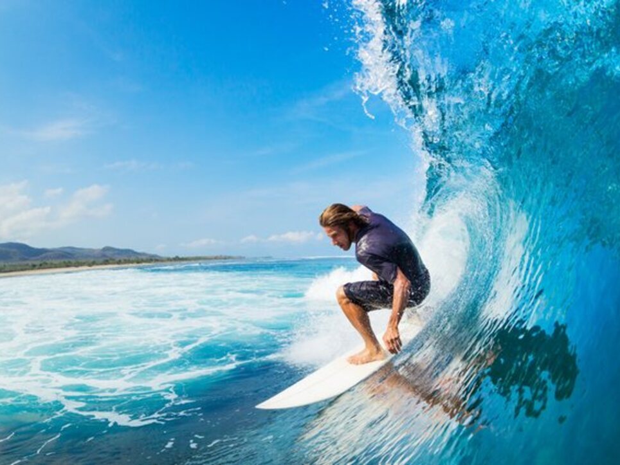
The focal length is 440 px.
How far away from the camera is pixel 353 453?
3041mm

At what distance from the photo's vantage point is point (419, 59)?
20.4ft

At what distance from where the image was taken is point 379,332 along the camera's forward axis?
6.81 meters

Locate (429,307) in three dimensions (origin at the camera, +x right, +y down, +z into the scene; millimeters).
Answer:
(1623, 1025, 6036)

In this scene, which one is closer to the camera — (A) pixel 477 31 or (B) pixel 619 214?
(B) pixel 619 214

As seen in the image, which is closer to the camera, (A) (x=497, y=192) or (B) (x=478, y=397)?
(B) (x=478, y=397)

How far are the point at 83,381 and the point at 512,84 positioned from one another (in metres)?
7.51

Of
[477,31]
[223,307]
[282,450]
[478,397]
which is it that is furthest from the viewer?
[223,307]

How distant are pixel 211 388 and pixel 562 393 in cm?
524

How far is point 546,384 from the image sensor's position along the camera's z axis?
2.25m

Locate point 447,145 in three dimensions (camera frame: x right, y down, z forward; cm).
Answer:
(210, -133, 679)

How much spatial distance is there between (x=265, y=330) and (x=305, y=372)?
4324mm

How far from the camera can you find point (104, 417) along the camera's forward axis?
5.48m

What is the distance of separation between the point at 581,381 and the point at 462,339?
190cm

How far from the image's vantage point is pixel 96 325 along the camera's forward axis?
1278 cm

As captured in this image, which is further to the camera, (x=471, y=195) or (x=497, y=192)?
(x=471, y=195)

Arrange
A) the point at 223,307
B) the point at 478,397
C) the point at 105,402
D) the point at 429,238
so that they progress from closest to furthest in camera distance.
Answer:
1. the point at 478,397
2. the point at 105,402
3. the point at 429,238
4. the point at 223,307

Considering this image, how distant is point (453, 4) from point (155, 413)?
239 inches

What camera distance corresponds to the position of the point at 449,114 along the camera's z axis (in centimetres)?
616

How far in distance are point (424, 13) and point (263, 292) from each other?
15991mm

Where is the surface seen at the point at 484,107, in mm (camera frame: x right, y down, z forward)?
(2077, -1483, 5280)

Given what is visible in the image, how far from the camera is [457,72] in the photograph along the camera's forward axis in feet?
18.3

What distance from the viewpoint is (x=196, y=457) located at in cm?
403
